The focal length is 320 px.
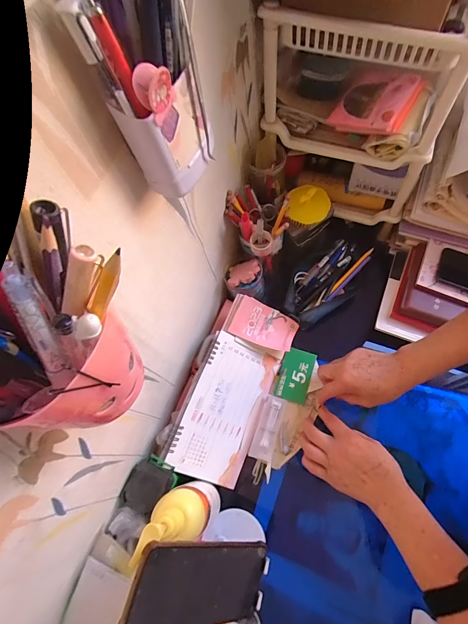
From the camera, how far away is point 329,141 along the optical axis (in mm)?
513

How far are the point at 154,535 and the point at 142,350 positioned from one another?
192 mm

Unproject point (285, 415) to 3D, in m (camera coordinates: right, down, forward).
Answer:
(0.092, 0.178, 0.532)

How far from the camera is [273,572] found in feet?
1.491

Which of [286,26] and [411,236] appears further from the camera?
[411,236]

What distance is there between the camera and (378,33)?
342 millimetres

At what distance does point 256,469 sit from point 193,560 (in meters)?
0.196

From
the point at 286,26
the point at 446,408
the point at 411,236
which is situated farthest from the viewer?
the point at 411,236

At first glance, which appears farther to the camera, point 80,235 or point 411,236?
point 411,236

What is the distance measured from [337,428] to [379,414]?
0.097m

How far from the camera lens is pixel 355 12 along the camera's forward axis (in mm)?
335

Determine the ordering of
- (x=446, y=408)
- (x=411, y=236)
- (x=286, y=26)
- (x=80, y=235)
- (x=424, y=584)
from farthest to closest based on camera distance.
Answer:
(x=411, y=236)
(x=446, y=408)
(x=286, y=26)
(x=424, y=584)
(x=80, y=235)

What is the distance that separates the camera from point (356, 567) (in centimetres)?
43.8

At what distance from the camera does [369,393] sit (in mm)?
439

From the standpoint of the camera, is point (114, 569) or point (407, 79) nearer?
point (114, 569)

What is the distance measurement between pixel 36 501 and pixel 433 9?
0.619 meters

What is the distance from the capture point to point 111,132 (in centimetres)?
26.3

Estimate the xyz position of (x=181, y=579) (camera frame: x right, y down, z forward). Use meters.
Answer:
(-0.049, 0.265, 0.320)

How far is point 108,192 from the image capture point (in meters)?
0.280

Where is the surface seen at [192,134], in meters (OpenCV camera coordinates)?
(-0.032, -0.151, 0.285)

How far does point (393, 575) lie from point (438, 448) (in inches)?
7.65

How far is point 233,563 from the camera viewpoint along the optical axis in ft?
1.158

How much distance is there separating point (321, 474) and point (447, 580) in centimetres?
18.6
